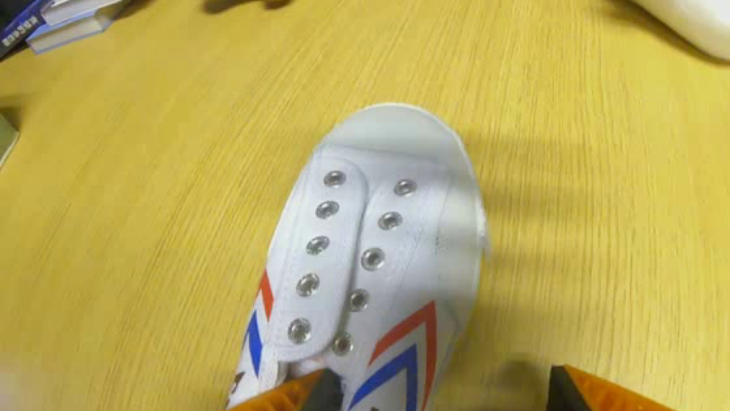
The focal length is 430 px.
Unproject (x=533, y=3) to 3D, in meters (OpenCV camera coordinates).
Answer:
(0.129, -0.193, 0.295)

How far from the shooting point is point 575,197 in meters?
0.197

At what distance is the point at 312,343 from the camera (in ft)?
0.443

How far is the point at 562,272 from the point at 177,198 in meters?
0.218

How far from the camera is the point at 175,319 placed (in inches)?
7.98

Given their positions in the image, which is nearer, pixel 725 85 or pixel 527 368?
pixel 527 368

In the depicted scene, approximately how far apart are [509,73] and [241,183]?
0.596 feet

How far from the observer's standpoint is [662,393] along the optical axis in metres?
0.137

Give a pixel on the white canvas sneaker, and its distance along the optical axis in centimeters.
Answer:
[366, 274], 14.6 centimeters

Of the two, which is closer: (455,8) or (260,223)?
(260,223)

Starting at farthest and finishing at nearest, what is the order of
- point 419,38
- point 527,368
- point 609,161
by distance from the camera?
point 419,38, point 609,161, point 527,368

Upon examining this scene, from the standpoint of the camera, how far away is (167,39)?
1.189 feet

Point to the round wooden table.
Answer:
(647, 221)

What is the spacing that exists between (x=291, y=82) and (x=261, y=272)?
0.152 metres

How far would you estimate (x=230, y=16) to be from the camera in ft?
1.182

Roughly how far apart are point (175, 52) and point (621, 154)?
370 mm

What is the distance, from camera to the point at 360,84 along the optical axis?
10.55 inches

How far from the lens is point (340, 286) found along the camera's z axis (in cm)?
14.3

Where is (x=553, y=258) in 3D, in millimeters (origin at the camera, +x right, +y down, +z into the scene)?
(86, 29, 182)
